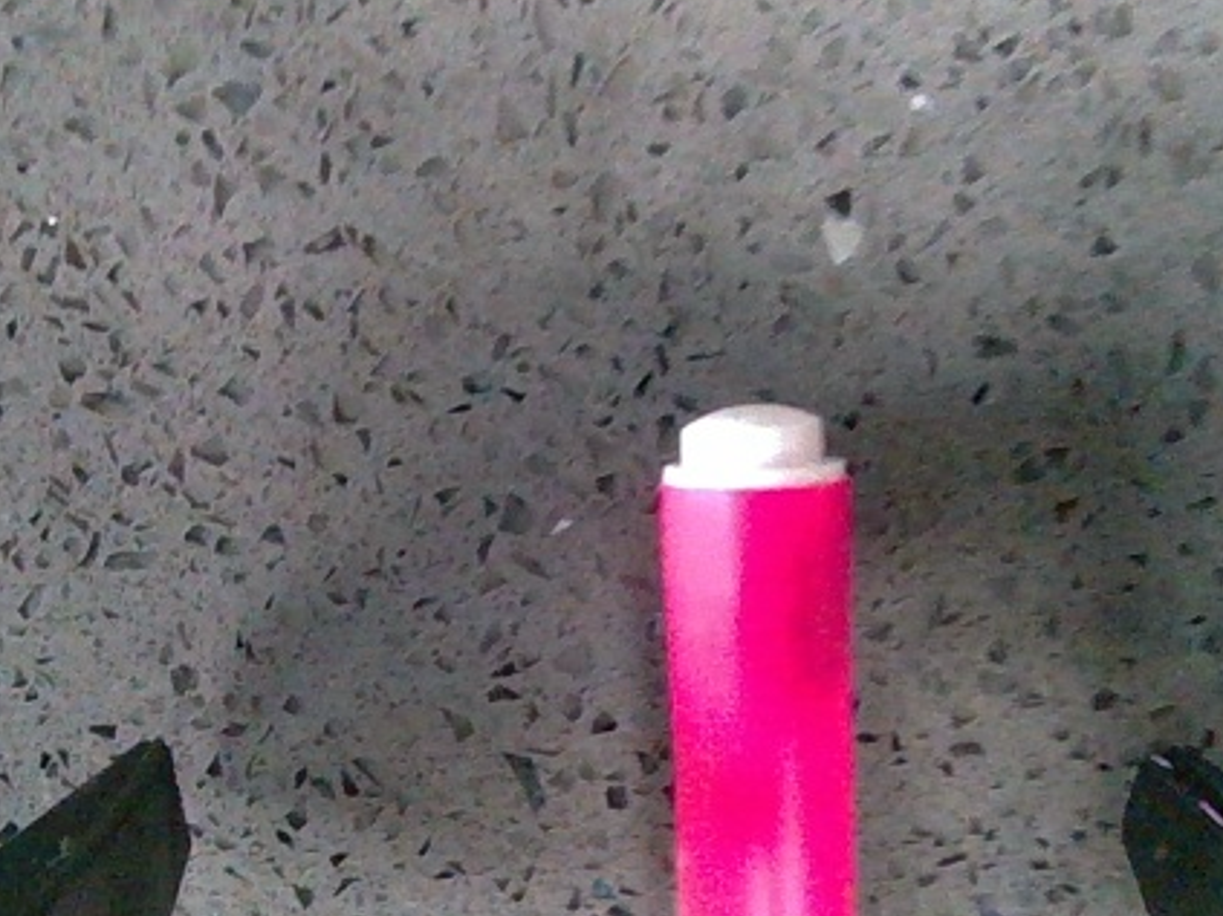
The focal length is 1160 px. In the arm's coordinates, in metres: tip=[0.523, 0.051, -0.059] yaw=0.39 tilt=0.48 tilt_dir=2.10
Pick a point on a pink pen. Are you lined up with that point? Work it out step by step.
Pink pen: pixel (761, 796)
Where the gripper would land: (629, 767)
Gap right in the image ≈ 0.010 m
Gap up in the image ≈ 0.001 m
Image right, in the arm's axes = (cos(yaw), sin(yaw)) = (cos(0.39), sin(0.39)) = (0.925, 0.380)
Image up, in the arm's axes = (-sin(yaw), cos(yaw)) = (-0.380, 0.925)
Move = gap right * image right + gap up * image up = 0.010 * (0.925, 0.380) + 0.001 * (-0.380, 0.925) = (0.009, 0.005) m
New position = tip + move = (0.523, 0.051) + (0.009, 0.005) = (0.532, 0.056) m
Length of the move = sqrt(0.009^2 + 0.005^2) = 0.010 m
Lined up (within 0.02 m)? 0.010 < 0.02, so yes
